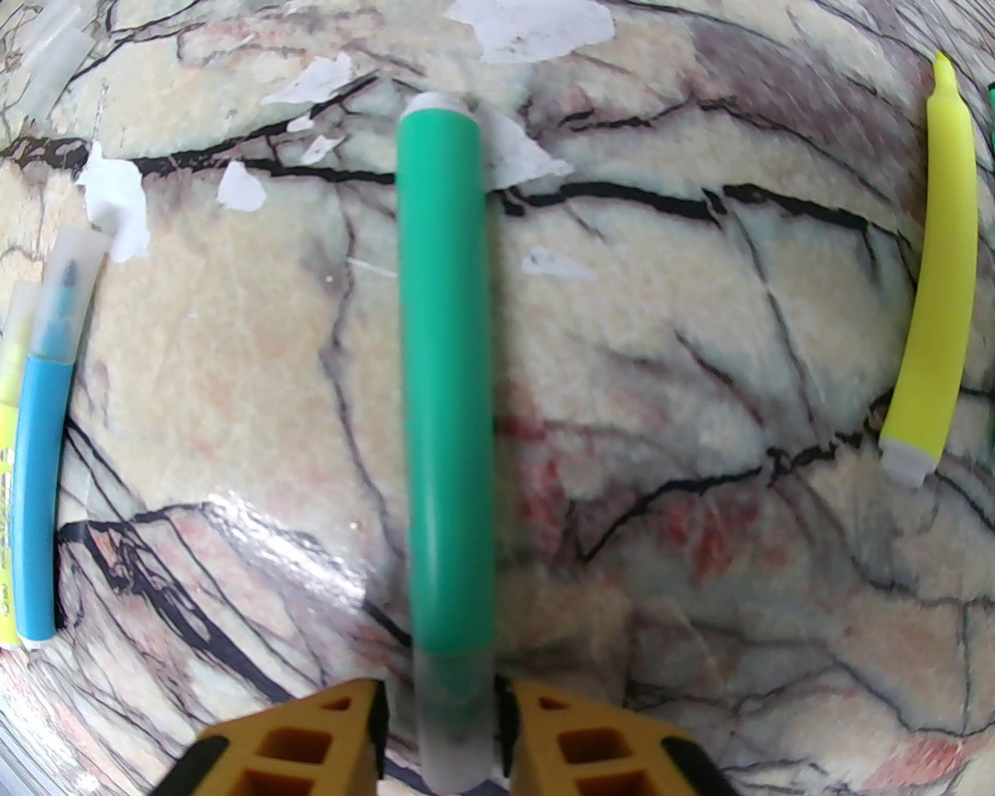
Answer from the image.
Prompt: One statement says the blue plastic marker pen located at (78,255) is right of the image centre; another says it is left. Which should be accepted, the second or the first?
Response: the second

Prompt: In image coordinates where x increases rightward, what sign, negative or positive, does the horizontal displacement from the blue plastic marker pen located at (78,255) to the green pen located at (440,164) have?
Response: positive

